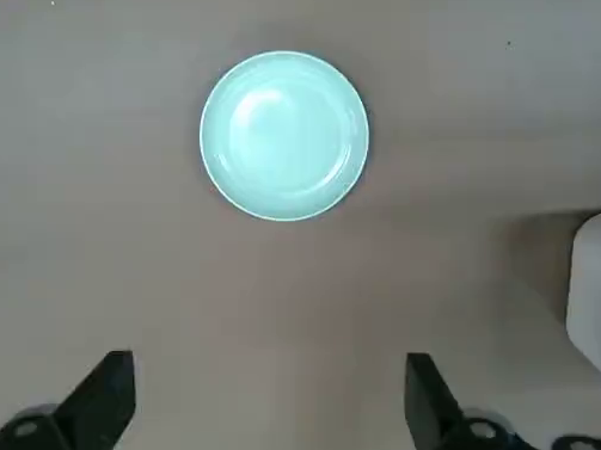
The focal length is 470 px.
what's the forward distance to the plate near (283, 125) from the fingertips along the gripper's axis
Approx. 0.416 m
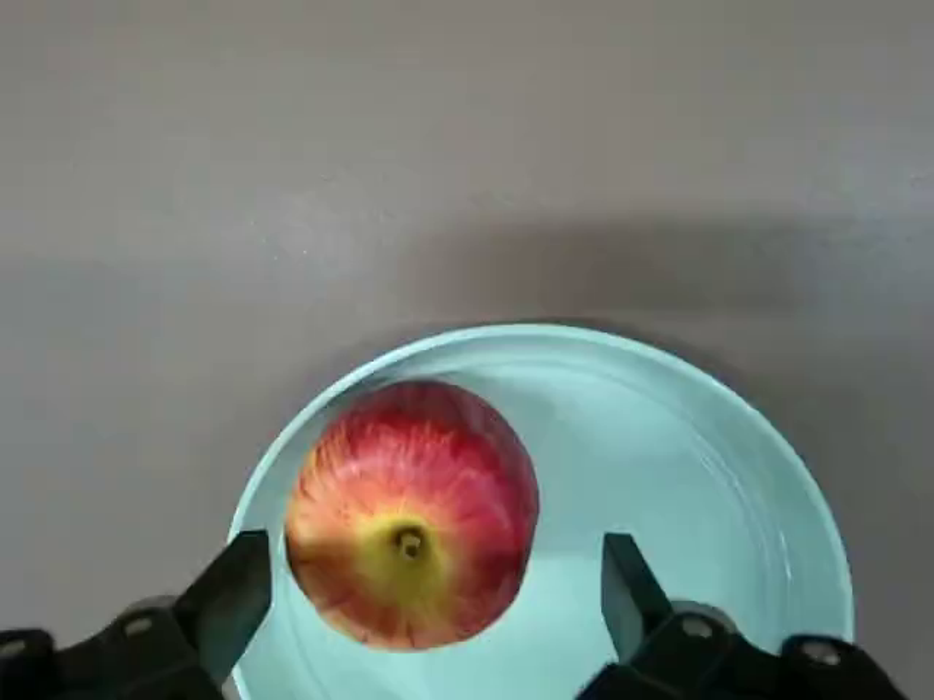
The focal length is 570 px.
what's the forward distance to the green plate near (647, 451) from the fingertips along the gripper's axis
Approx. 0.030 m
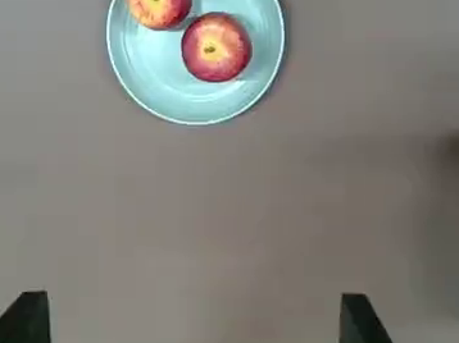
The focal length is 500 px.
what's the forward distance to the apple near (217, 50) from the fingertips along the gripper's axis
Approx. 0.374 m
